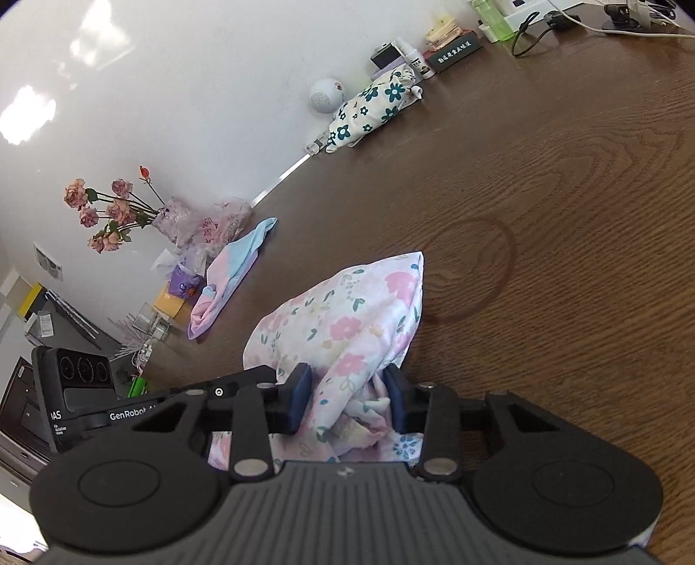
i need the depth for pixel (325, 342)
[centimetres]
14.4 centimetres

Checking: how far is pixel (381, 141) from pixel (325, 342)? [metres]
0.374 metres

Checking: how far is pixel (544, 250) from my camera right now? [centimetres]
14.1 centimetres

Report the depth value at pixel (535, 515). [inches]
1.5 inches

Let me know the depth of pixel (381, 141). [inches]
16.8 inches

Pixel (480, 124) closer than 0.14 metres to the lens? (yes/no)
no

